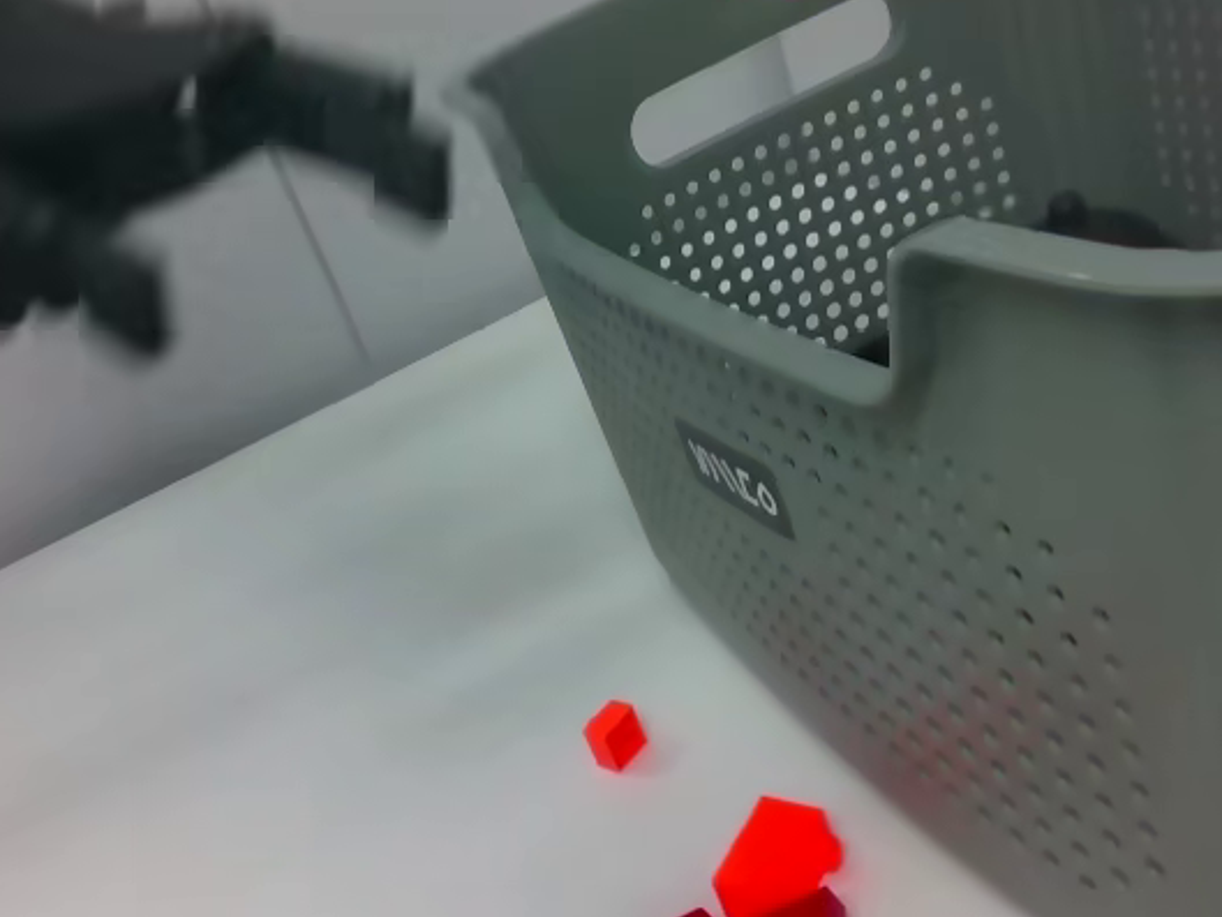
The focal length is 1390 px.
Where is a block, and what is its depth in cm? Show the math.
Pixel: (786, 851)
Endpoints: (714, 881), (828, 825)
Span in the image = √((828 − 714)² + (881 − 825)²) = 127 px
Physical span ≈ 3.2 cm
Depth = focal length × physical span / span in the image = 1390 × 3.2 / 127 = 35.0 cm
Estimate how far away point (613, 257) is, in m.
0.350
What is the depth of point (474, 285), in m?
0.804
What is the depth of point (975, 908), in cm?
33.3
